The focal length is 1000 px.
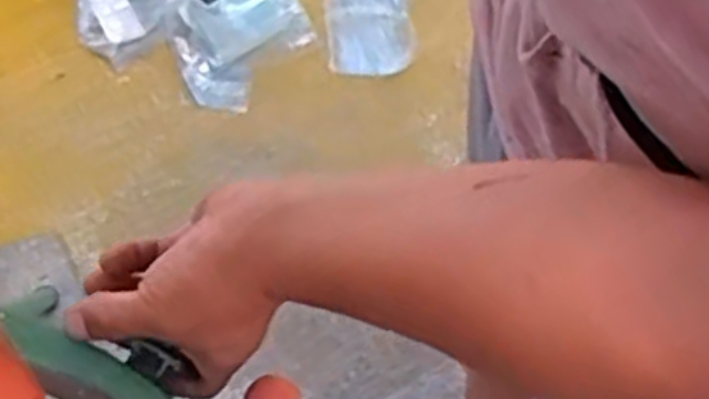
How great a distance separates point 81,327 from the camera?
1.685 feet

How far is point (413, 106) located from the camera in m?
1.55

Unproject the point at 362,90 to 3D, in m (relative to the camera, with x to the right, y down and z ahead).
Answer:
(0.013, -0.167, 1.563)

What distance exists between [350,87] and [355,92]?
11 mm

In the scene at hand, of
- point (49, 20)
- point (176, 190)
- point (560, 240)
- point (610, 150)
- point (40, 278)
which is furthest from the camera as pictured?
point (49, 20)

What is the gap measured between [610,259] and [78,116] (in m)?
1.24

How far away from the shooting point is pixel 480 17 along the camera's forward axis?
59.1cm

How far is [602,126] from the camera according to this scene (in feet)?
1.41

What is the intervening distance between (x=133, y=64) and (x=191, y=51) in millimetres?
92

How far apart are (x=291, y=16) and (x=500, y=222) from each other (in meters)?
1.27

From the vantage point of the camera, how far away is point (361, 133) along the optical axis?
59.80 inches

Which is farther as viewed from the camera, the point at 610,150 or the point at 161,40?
the point at 161,40

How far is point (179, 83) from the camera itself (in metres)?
1.52

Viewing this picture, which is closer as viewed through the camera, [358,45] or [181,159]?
[181,159]

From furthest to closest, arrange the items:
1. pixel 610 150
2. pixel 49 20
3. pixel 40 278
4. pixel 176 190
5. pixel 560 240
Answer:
pixel 49 20 → pixel 176 190 → pixel 40 278 → pixel 610 150 → pixel 560 240

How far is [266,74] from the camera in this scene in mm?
1554

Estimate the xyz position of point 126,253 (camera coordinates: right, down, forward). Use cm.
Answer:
(-12.4, 2.9, 53.8)

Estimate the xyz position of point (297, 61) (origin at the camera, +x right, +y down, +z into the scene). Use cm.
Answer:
(-9.0, -21.4, 157.1)

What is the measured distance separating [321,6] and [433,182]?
125.2 centimetres

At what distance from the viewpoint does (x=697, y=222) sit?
35.4 cm

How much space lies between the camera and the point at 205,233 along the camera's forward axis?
0.48 meters

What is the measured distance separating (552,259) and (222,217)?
6.98 inches

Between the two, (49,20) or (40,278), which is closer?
(40,278)
